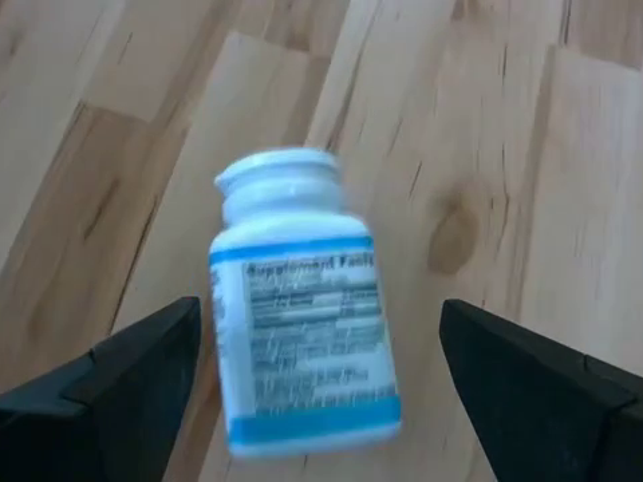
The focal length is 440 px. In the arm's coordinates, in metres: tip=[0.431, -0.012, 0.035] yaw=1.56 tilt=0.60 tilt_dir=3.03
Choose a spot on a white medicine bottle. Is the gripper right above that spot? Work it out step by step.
White medicine bottle: pixel (302, 315)
Spot straight below the gripper: (327, 321)
Error right in the picture ≈ -0.007 m
Error up in the picture ≈ 0.002 m
Picture right, in the arm's axes = (cos(yaw), sin(yaw)) = (cos(1.56), sin(1.56)) = (0.011, 1.000)
Picture up, in the arm's axes = (-sin(yaw), cos(yaw)) = (-1.000, 0.011)
Move = error right · picture right + error up · picture up = -0.007 · (0.011, 1.000) + 0.002 · (-1.000, 0.011) = (-0.002, -0.007) m
Target = tip + move = (0.431, -0.012) + (-0.002, -0.007) = (0.429, -0.019) m
Length of the move = √((-0.002)² + (-0.007)²) = 0.007 m
Lined up (within 0.02 m)? 0.007 < 0.02, so yes
